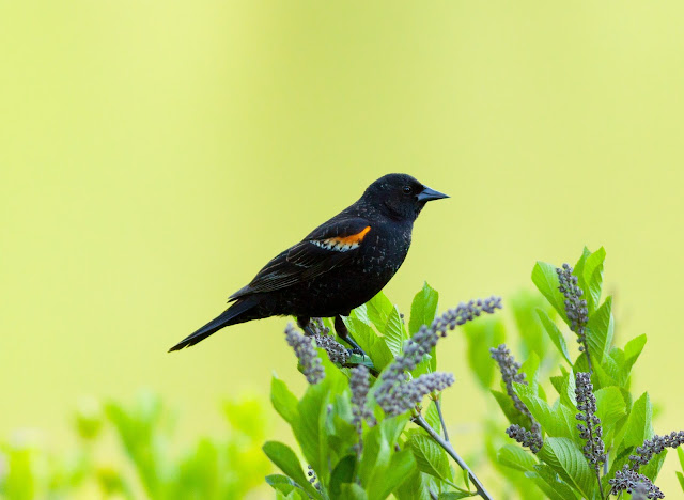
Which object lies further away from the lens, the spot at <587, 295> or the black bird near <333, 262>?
the black bird near <333, 262>
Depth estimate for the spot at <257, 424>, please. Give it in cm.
78.9 centimetres
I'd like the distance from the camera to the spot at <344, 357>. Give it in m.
0.601 metres
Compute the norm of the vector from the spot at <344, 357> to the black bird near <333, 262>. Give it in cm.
12.7 centimetres
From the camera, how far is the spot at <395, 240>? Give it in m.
0.726 metres
